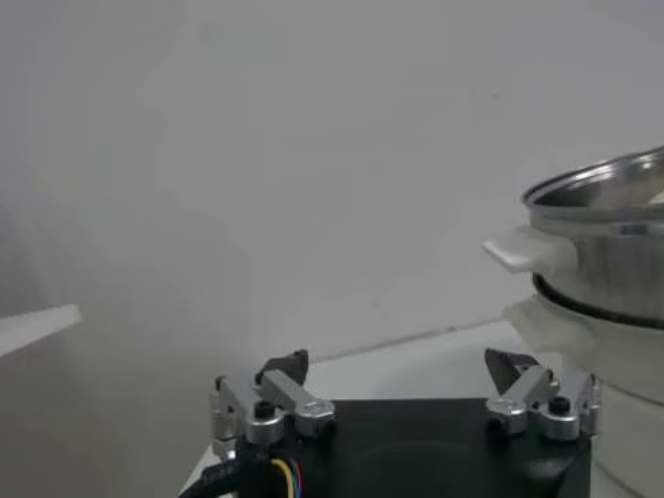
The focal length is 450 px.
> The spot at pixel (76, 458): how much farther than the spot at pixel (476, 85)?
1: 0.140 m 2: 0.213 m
2
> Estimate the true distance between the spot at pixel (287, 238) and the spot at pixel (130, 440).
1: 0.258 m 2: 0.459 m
2
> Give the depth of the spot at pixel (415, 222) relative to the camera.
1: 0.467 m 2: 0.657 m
2
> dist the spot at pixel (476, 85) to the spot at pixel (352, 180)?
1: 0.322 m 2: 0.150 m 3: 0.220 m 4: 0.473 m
3
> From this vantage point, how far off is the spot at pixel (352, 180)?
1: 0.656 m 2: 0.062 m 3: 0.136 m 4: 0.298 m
1
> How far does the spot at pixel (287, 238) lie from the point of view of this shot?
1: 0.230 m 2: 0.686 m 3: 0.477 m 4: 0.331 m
2
